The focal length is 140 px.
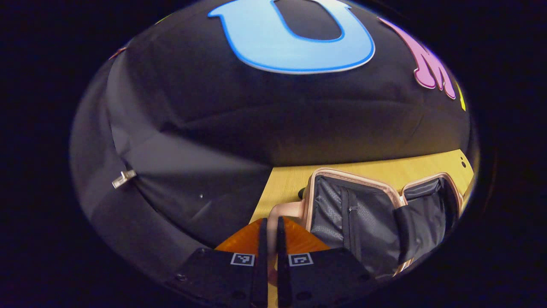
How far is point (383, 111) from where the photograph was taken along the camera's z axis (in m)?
0.240

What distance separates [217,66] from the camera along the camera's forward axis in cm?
21.4

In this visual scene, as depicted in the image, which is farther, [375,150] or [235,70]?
[375,150]

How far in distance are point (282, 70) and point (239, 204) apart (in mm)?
500

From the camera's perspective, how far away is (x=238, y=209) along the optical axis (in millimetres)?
472

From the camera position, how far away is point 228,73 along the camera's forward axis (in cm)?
22.8

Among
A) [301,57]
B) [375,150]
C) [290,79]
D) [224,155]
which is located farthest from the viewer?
[224,155]

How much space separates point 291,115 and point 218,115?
0.183 metres

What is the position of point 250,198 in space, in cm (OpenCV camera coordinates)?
(-9.9, 18.2, 50.4)

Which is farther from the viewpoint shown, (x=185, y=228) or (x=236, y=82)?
(x=185, y=228)

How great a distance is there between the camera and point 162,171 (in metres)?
0.344

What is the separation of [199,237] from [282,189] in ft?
1.282

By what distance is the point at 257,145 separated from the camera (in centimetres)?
40.6

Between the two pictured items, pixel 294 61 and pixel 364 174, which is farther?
pixel 364 174

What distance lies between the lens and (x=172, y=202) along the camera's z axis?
366 mm

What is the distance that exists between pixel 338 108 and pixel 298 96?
0.308ft

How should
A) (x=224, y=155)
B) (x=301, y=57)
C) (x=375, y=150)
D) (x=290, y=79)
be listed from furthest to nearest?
(x=224, y=155) > (x=375, y=150) > (x=290, y=79) > (x=301, y=57)

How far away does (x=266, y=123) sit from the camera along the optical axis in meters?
0.336

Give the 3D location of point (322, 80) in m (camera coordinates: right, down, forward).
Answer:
(0.089, -0.169, 0.221)

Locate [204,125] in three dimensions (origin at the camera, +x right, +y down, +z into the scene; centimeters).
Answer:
(-20.1, -10.1, 34.4)

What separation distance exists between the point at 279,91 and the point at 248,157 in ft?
0.913

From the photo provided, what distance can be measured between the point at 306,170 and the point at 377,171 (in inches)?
10.37

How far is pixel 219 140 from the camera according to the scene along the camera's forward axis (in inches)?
15.49
